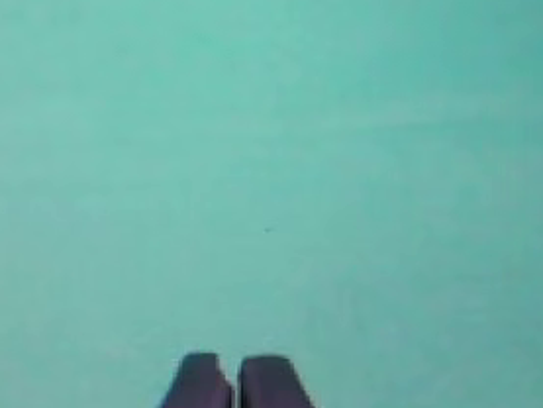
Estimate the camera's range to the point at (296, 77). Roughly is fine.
Roughly 0.39 m.

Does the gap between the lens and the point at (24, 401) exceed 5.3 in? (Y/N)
Y

